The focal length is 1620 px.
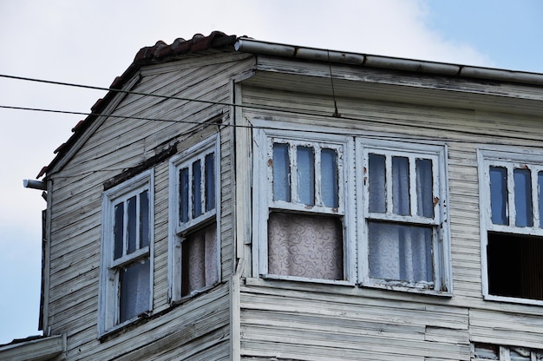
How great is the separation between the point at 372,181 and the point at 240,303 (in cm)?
233

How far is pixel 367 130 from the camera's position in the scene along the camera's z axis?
63.3 feet

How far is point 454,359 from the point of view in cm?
1861

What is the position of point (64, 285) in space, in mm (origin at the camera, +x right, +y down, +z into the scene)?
(-2753, 1391, 21516)

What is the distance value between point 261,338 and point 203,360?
870mm

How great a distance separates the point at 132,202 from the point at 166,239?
3.62ft

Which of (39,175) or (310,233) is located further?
(39,175)

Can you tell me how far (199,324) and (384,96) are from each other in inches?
139

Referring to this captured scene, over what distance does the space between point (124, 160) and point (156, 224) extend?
138 centimetres

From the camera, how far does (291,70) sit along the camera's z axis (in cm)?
1884

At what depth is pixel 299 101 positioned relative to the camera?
19.2 meters

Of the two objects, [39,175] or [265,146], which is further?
[39,175]

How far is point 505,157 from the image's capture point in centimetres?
1970

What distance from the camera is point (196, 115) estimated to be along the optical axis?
19797mm

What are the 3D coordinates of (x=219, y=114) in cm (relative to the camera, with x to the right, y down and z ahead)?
(-63, -78, 1933)

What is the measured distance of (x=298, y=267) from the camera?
1866 centimetres

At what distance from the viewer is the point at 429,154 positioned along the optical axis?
19.4 meters

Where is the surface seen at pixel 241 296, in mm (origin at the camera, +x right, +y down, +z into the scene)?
(-335, 1296, 18094)

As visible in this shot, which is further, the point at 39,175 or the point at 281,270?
the point at 39,175

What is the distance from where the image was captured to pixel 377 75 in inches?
754

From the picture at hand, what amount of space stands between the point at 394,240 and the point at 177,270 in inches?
103
